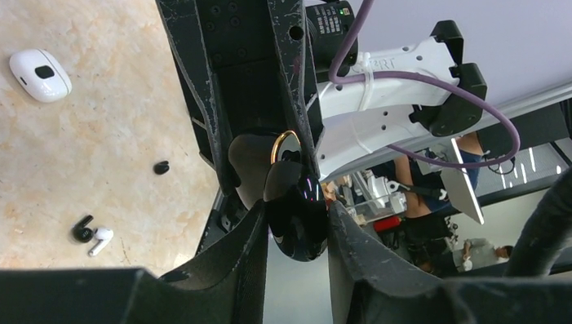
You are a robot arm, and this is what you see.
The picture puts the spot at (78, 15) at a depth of 456 mm.
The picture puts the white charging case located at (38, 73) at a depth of 353 mm.
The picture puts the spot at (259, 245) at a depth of 109 mm.
